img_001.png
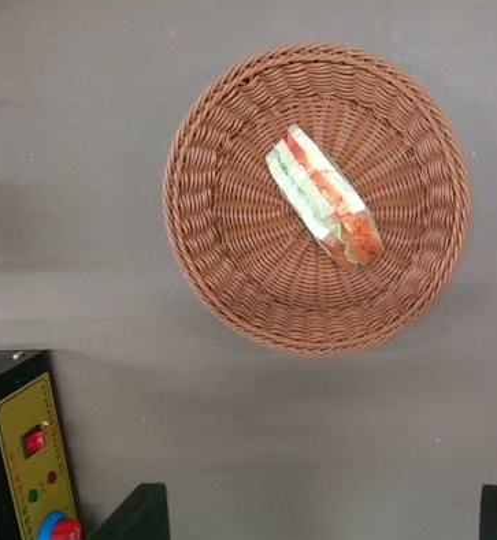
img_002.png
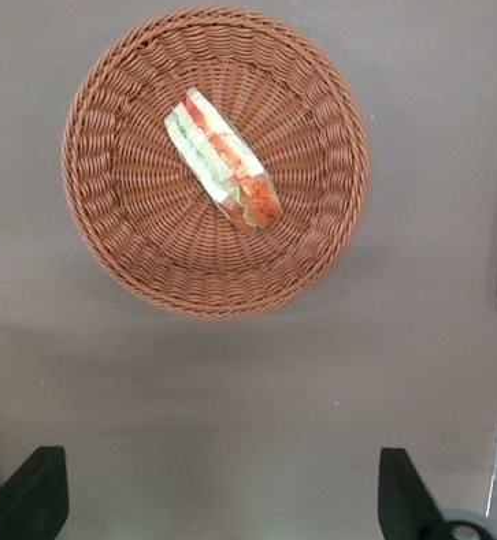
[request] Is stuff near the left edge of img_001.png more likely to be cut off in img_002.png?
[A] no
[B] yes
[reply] B
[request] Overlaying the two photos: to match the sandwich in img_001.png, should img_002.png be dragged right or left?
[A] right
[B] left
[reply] A
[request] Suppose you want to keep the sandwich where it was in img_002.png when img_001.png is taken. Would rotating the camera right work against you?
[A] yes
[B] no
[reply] B
